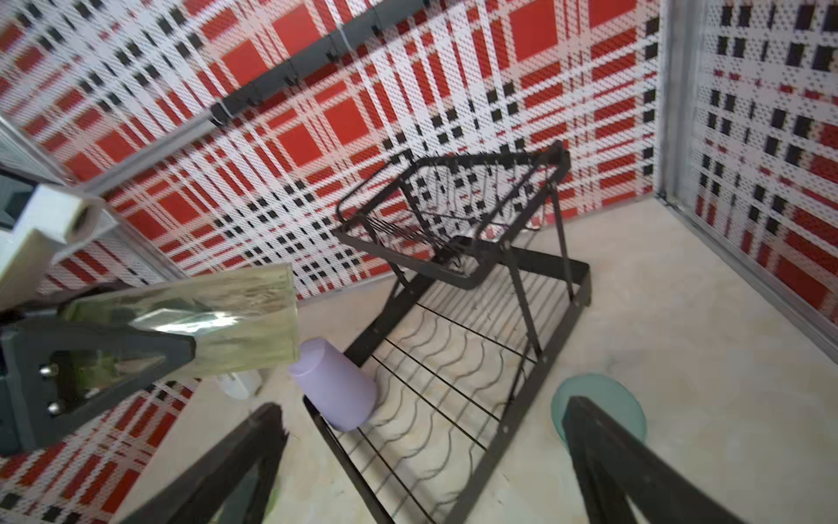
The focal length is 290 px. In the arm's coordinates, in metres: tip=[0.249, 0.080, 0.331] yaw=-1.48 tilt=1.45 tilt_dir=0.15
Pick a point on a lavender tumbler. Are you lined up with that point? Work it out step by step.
Lavender tumbler: at (335, 390)
Where the gripper would land if lowered vertically: below the image
Offset right in the image ~ -0.223 m
Offset up in the image ~ 0.190 m
Image right, in the arm's axes = (cos(yaw), sin(yaw)) = (cos(-1.48), sin(-1.48)) = (0.091, -0.996)
Image up, in the arm's axes = (-sin(yaw), cos(yaw)) = (0.996, 0.091)
Move = offset right * image right + offset up * image up = -0.223 * (0.091, -0.996) + 0.190 * (0.996, 0.091) = (0.169, 0.239) m
Goal = tip + move = (0.249, 0.080) + (0.169, 0.239) = (0.418, 0.319) m
Distance to move = sqrt(0.169**2 + 0.239**2) = 0.293 m
Lined up (within 0.02 m)? 0.293 >= 0.02, so no
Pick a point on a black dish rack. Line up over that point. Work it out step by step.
Black dish rack: at (581, 291)
Where the gripper would land if lowered vertically: below the image
Offset right in the image ~ 0.137 m
Offset up in the image ~ 0.267 m
Image right, in the arm's axes = (cos(yaw), sin(yaw)) = (cos(-1.48), sin(-1.48)) = (0.091, -0.996)
Image up, in the arm's axes = (-sin(yaw), cos(yaw)) = (0.996, 0.091)
Move = offset right * image right + offset up * image up = 0.137 * (0.091, -0.996) + 0.267 * (0.996, 0.091) = (0.278, -0.112) m
Goal = tip + move = (0.249, 0.080) + (0.278, -0.112) = (0.527, -0.032) m
Distance to move = sqrt(0.278**2 + (-0.112)**2) = 0.300 m
Lined up before moving (within 0.02 m)? 0.300 >= 0.02, so no
